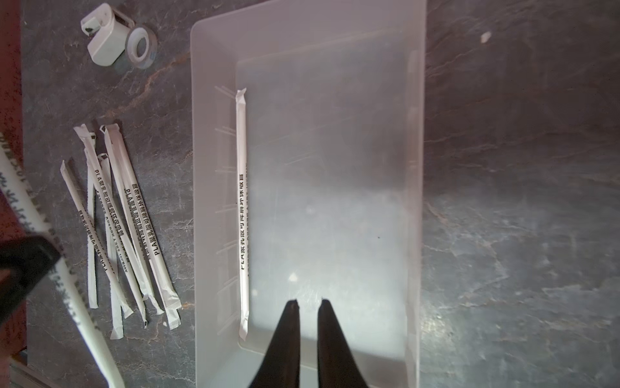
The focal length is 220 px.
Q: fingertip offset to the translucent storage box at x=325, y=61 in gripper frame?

1.6cm to the right, 9.8cm up and 16.1cm forward

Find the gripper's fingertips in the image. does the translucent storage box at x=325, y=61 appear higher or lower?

higher

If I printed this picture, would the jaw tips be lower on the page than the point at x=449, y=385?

no

